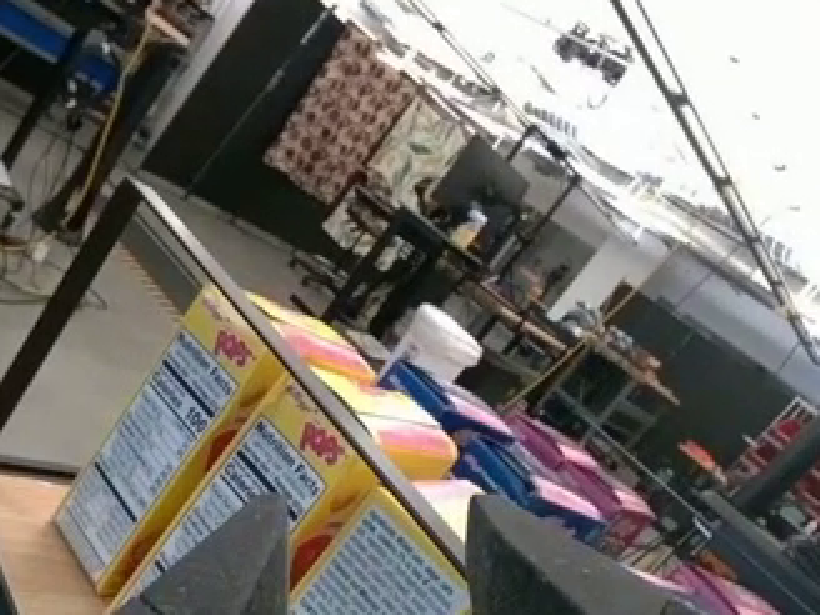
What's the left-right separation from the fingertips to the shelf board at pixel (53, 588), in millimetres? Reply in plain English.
Measured sideways from the fingers, the position of the shelf board at pixel (53, 588) is 106 millimetres to the left.
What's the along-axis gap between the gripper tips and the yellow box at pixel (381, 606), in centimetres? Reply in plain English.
The approach depth from the fingertips to the yellow box at pixel (381, 606) is about 9.6 centimetres.
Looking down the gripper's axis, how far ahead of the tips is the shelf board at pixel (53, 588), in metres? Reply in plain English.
In the gripper's forward direction, the gap from the tips to the shelf board at pixel (53, 588) measures 0.162 metres.
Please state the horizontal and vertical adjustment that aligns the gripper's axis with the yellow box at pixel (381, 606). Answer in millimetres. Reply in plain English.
To center the yellow box at pixel (381, 606) on the tool axis, the gripper moves 10 millimetres to the right and 79 millimetres down.
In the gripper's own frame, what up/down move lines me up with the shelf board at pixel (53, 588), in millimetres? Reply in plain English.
The up/down offset of the shelf board at pixel (53, 588) from the tool axis, in the tool frame, is 119 millimetres down.
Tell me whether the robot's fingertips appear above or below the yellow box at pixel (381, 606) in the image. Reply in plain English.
In the image, the robot's fingertips are above the yellow box at pixel (381, 606).
